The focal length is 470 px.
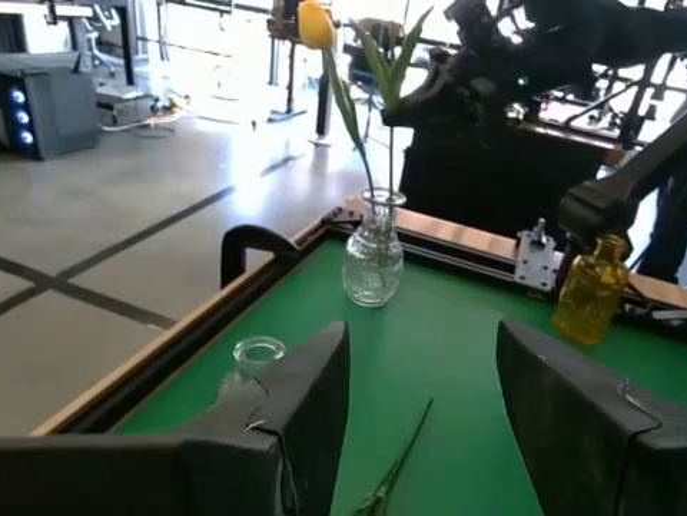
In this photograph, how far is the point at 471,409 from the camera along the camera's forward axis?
42.7 centimetres

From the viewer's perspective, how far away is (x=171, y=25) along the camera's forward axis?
476.4 cm

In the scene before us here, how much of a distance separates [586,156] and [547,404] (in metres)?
1.78

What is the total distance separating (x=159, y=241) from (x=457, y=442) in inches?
84.99

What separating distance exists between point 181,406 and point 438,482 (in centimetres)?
22.2

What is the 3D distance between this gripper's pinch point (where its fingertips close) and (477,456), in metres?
0.32

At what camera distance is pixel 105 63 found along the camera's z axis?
418.6 cm

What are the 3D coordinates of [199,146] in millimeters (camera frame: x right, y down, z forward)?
(-1067, -832, 3577)

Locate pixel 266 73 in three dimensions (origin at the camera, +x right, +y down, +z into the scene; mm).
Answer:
(-741, -1816, 4656)

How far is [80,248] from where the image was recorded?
217.0 cm

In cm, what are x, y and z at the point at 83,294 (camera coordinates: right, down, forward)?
(-100.1, 14.2, 187.3)

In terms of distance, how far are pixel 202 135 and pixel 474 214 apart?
2.72 m

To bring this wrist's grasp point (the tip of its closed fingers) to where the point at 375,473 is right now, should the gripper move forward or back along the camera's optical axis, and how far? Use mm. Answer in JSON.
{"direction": "forward", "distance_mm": 250}

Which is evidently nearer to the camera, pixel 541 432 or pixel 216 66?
pixel 541 432

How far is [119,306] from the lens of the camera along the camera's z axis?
6.005 ft

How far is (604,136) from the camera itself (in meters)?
1.70

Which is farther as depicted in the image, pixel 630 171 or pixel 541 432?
pixel 630 171

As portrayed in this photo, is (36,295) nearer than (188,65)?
Yes

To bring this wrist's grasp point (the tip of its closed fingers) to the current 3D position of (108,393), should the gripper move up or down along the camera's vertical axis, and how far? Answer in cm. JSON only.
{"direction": "down", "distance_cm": 8.9}

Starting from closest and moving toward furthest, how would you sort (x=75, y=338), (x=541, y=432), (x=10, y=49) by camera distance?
(x=541, y=432) < (x=75, y=338) < (x=10, y=49)

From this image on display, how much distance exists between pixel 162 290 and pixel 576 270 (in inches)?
68.90

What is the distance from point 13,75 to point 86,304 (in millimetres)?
1790

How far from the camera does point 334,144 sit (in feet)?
13.32

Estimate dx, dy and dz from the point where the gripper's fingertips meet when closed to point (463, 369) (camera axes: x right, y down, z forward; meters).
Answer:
(0.107, 0.096, 0.367)

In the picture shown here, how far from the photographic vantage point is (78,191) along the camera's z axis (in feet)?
8.78

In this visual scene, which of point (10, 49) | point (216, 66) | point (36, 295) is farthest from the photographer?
point (216, 66)

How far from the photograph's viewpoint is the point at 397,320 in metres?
0.54
